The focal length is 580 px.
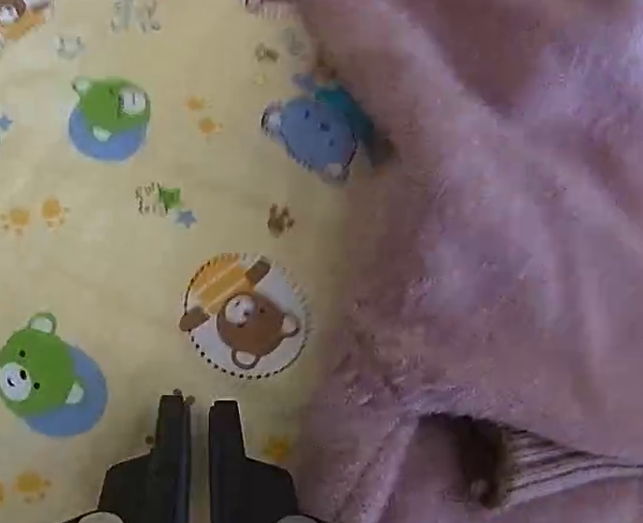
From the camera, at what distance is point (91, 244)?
0.436ft

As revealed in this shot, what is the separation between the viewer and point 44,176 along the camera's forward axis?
0.135 meters

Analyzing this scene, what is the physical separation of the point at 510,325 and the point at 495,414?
20 mm

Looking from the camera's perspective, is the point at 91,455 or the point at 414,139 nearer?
the point at 91,455

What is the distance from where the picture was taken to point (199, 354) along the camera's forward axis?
131 mm

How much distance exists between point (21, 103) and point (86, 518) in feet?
0.391

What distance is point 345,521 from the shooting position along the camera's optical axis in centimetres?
11.2

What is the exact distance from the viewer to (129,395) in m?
0.122

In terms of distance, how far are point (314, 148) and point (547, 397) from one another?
0.302 ft

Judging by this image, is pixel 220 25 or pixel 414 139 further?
pixel 220 25

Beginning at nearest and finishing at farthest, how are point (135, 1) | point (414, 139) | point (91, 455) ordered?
point (91, 455) → point (414, 139) → point (135, 1)

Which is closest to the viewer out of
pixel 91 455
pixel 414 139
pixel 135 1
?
pixel 91 455

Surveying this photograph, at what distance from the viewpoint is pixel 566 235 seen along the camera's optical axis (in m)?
0.137

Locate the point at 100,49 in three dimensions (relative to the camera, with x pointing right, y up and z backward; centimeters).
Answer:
(-6.3, 6.4, -15.3)

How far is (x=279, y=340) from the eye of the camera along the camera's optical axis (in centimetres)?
13.9

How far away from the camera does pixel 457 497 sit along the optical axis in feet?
0.412

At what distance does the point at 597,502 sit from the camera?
13.5cm

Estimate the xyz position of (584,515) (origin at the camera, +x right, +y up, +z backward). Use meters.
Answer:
(0.074, -0.066, -0.133)

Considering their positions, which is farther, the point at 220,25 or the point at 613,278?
the point at 220,25

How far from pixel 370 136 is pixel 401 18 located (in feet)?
0.122

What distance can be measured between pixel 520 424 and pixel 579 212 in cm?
5.7

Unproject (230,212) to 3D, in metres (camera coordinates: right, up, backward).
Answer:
(-0.024, 0.013, -0.148)

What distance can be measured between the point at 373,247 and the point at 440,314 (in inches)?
0.98
